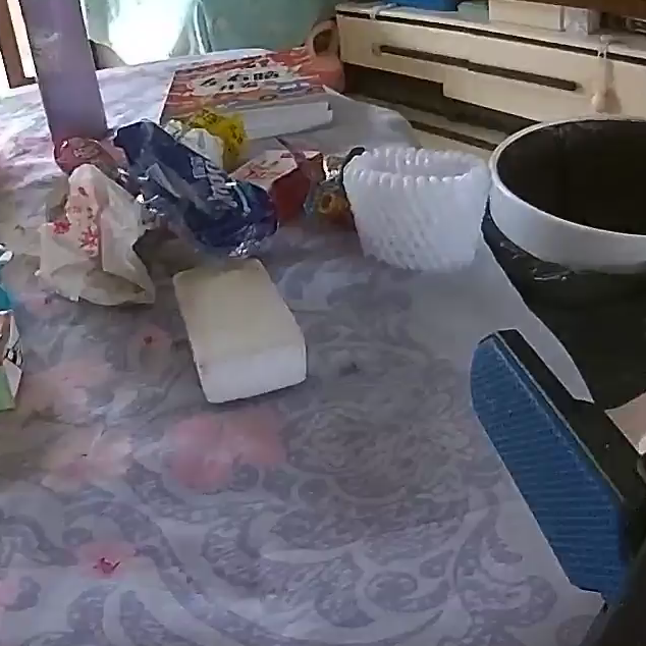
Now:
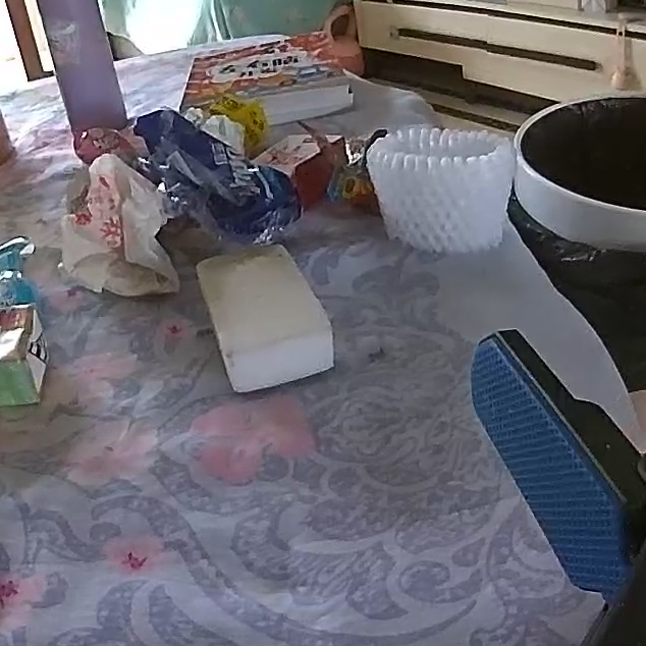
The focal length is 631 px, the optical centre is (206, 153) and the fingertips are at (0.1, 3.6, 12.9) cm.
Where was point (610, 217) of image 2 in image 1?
[584, 238]
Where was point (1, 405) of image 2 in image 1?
out of view
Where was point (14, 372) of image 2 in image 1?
out of view
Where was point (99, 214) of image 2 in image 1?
[77, 223]
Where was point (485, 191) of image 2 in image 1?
[459, 210]
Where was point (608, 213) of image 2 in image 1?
[582, 234]
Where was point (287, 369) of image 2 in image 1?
[261, 381]
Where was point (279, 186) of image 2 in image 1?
[256, 201]
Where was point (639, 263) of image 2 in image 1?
[611, 283]
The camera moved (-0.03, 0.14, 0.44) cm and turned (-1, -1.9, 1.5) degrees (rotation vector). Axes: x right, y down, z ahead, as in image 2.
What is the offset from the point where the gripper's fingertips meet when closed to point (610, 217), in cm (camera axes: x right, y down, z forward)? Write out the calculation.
Same point in image 1: (584, 238)
Lens distortion: too large to triangulate
Depth by eye ≈ 28.1 cm
Right of the camera ≈ 21.2 cm
Down from the camera ≈ 3.4 cm
From the fingertips = (right, down, depth) − fingertips = (21.2, 3.4, 28.1) − (0.1, 3.6, 12.9) = (21.1, -0.2, 15.2) cm
Between the fingers? no
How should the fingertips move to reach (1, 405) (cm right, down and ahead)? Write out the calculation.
Same point in image 1: out of view, so can't triangulate
Depth by eye ≈ 28.4 cm
Right of the camera ≈ -10.2 cm
Down from the camera ≈ 12.5 cm
From the fingertips = (right, down, depth) − fingertips = (-10.2, 12.5, 28.4) − (0.1, 3.6, 12.9) = (-10.3, 8.9, 15.5) cm
Between the fingers? no
